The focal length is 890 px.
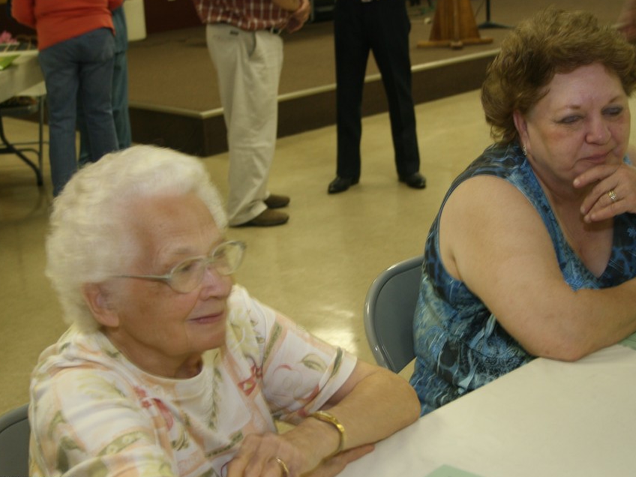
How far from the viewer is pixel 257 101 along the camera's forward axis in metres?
4.21

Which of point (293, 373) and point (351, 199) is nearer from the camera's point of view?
point (293, 373)

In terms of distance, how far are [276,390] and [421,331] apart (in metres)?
0.44

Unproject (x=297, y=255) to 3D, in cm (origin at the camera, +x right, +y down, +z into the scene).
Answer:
(-9, 8, 411)

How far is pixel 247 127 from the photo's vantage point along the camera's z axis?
4.26 metres

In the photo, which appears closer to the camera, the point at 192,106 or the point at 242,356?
the point at 242,356

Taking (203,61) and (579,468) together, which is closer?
(579,468)

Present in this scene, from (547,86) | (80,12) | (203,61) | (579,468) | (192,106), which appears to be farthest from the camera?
(203,61)

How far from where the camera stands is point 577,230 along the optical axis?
1.90 m

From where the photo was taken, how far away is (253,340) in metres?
1.50

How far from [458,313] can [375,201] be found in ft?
9.91

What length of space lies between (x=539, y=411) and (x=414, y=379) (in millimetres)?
520

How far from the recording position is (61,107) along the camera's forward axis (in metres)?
4.16

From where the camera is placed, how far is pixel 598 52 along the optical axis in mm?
1779

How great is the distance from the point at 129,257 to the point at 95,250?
0.05 m

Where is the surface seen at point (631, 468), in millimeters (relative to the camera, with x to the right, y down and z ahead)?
(433, 318, 1248)

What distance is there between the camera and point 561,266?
5.91ft

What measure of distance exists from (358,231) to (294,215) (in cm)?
43

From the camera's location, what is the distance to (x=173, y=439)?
4.35 feet

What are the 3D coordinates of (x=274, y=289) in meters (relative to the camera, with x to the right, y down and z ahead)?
(-0.18, 0.21, 3.76)

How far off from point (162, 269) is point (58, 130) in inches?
123

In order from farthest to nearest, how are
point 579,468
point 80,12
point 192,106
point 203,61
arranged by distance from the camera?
1. point 203,61
2. point 192,106
3. point 80,12
4. point 579,468

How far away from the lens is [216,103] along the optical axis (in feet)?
20.2
